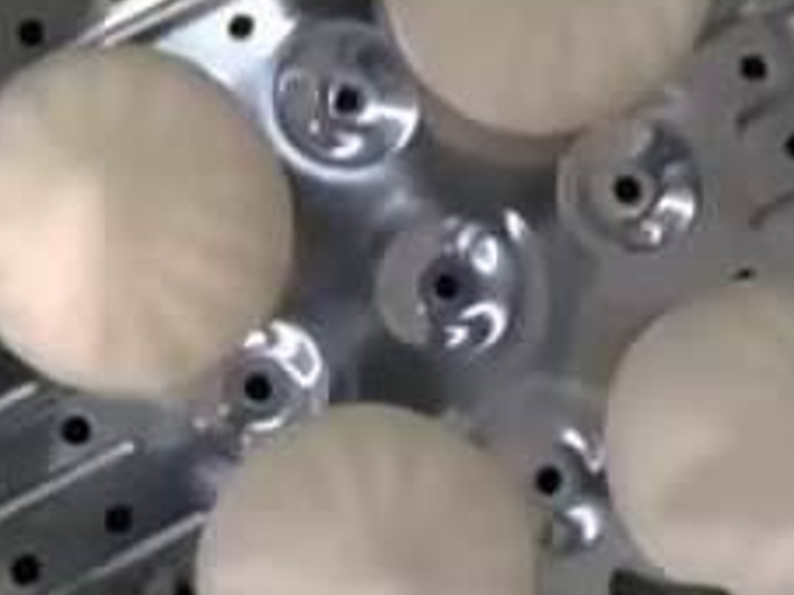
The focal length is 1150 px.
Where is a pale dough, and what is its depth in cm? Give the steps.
Position in the image: (365, 554)
Endpoints: (201, 551), (533, 551)
Span in the image = 533 - 201 = 332 px
Actual span ≈ 7.1 cm
Distance = focal length * actual span / span in the image = 1150 * 7.1 / 332 = 24.6 cm
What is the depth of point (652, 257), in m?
0.280
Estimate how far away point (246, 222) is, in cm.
25.2
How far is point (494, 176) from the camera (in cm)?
28.2
